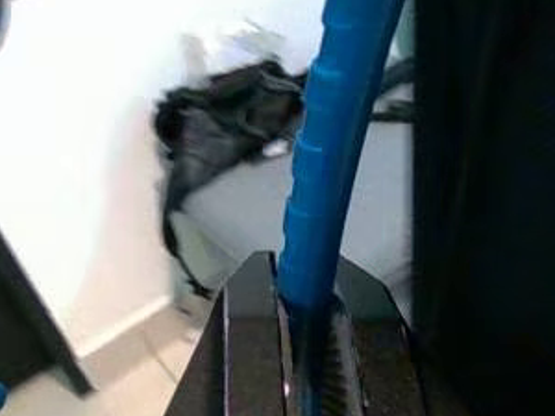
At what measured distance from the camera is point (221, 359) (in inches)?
3.12

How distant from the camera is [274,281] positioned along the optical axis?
0.294 feet

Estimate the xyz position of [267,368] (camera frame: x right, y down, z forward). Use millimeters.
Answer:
(-1, 16, 77)

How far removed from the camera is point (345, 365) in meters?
0.08

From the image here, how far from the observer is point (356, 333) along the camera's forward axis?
8.0cm

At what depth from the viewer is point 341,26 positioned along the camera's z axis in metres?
0.07

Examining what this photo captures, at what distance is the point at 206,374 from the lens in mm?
78

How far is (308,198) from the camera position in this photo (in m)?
0.08

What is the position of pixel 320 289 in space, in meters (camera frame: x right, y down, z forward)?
(0.005, 0.009, 0.086)

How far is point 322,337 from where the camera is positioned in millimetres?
87
